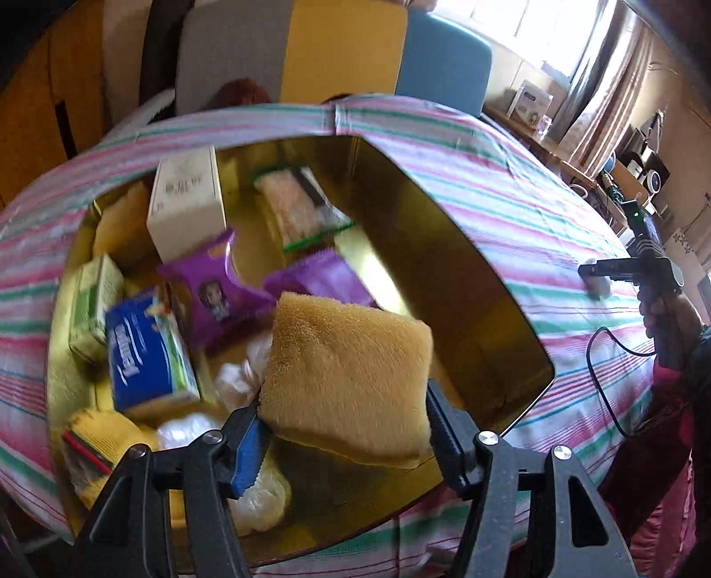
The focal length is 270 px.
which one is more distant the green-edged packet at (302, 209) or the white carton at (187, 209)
the green-edged packet
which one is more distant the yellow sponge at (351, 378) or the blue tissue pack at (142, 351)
the blue tissue pack
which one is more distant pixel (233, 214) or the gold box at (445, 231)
pixel (233, 214)
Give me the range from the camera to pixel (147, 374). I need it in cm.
11.2 cm
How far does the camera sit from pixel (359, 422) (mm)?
86 mm
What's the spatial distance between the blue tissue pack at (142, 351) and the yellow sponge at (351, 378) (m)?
0.117 m
